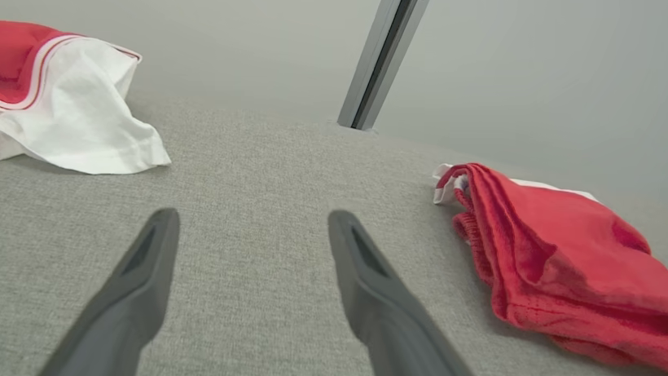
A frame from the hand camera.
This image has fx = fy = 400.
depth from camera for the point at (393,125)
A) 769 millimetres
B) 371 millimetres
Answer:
A) 769 millimetres
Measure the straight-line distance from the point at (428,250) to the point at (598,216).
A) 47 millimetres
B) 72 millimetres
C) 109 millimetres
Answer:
C) 109 millimetres
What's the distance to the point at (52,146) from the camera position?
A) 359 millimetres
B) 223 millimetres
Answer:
B) 223 millimetres
